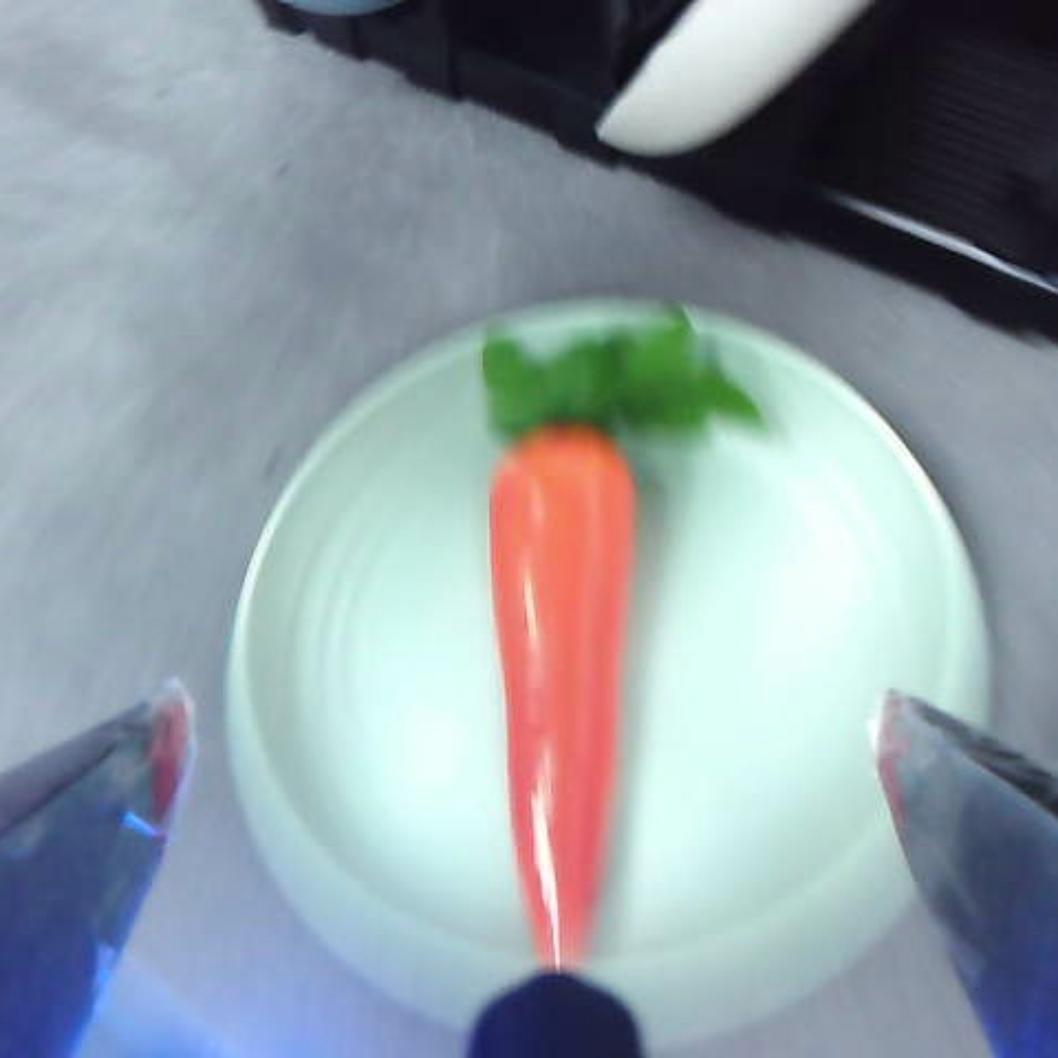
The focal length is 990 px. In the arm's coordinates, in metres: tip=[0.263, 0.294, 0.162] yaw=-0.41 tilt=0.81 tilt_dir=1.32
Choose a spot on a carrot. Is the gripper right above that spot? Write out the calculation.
Carrot: at (558, 651)
Where the gripper would land: (626, 851)
Error right in the image ≈ -0.014 m
Error up in the image ≈ 0.046 m
Image right, in the arm's axes = (cos(yaw), sin(yaw)) = (cos(-0.41), sin(-0.41)) = (0.917, -0.399)
Image up, in the arm's axes = (-sin(yaw), cos(yaw)) = (0.399, 0.917)
Move = error right × image right + error up × image up = -0.014 × (0.917, -0.399) + 0.046 × (0.399, 0.917) = (0.006, 0.048) m
Goal = tip + move = (0.263, 0.294) + (0.006, 0.048) = (0.269, 0.342) m
Length of the move = √(0.006² + 0.048²) = 0.048 m
Lined up (within 0.02 m)? 0.048 ≥ 0.02, so no
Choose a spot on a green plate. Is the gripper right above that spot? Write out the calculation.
Green plate: at (807, 660)
Where the gripper would land: (626, 851)
Error right in the image ≈ 0.053 m
Error up in the image ≈ 0.049 m
Image right, in the arm's axes = (cos(yaw), sin(yaw)) = (cos(-0.41), sin(-0.41)) = (0.917, -0.399)
Image up, in the arm's axes = (-sin(yaw), cos(yaw)) = (0.399, 0.917)
Move = error right × image right + error up × image up = 0.053 × (0.917, -0.399) + 0.049 × (0.399, 0.917) = (0.068, 0.024) m
Goal = tip + move = (0.263, 0.294) + (0.068, 0.024) = (0.331, 0.318) m
Length of the move = √(0.068² + 0.024²) = 0.072 m
Lined up (within 0.02 m)? 0.072 ≥ 0.02, so no
